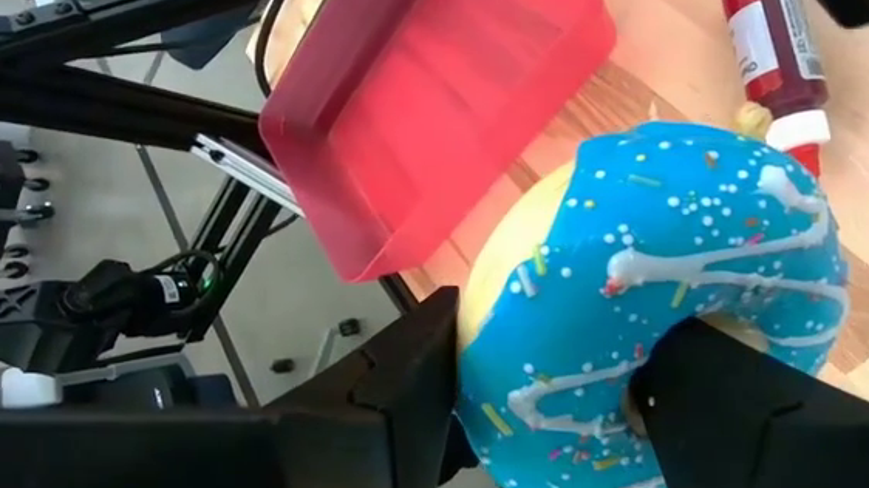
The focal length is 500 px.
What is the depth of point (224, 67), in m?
1.993
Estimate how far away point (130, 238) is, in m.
2.709
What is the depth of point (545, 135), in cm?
34.9
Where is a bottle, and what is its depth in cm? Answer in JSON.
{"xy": [778, 56], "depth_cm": 24.1}
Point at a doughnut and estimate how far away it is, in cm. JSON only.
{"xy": [671, 229], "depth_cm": 7.4}
